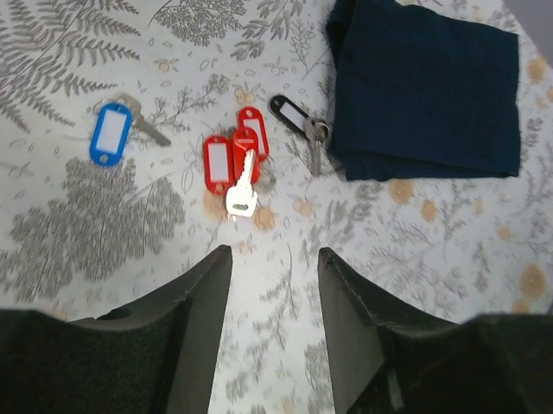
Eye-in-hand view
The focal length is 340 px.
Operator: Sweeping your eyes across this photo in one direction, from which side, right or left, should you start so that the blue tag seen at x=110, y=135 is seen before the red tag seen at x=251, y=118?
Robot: left
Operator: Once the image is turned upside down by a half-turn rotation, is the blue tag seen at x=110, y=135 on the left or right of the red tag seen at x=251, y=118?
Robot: right
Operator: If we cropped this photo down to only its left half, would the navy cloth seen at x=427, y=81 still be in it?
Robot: no
